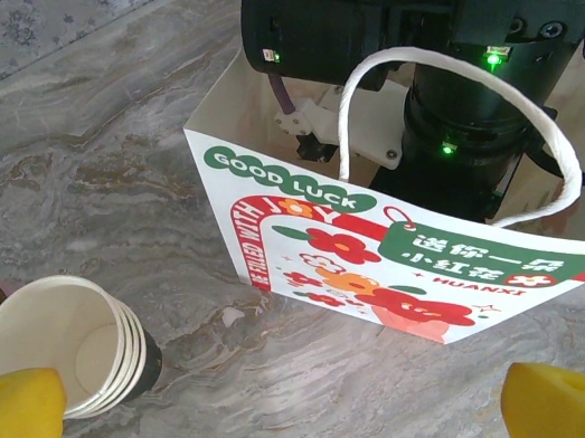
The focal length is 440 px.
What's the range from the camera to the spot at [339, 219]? 246 millimeters
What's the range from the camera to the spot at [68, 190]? 484 millimeters
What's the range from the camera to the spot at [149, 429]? 391 millimeters
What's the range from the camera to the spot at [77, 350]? 359 millimeters
